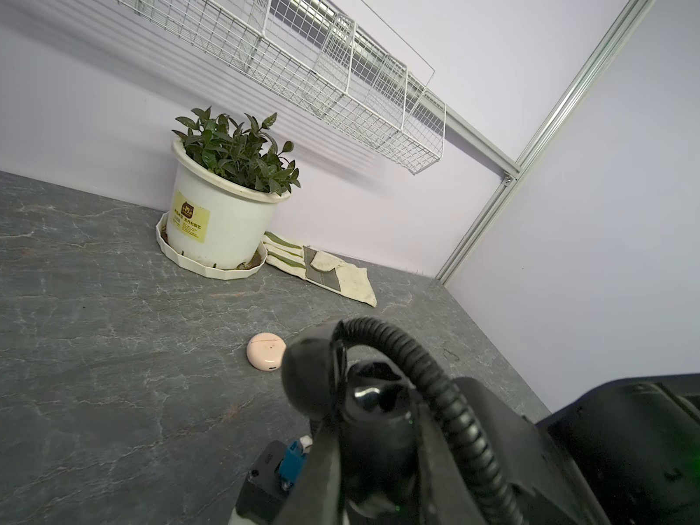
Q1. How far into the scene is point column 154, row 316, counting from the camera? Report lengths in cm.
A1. about 36.4 centimeters

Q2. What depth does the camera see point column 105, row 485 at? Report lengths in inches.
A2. about 9.3 inches

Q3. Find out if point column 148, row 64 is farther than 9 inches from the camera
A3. yes

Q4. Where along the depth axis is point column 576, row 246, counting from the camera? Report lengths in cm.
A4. about 70.5 centimeters

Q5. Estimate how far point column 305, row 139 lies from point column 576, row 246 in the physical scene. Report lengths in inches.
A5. about 27.5 inches

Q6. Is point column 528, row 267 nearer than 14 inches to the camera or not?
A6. no

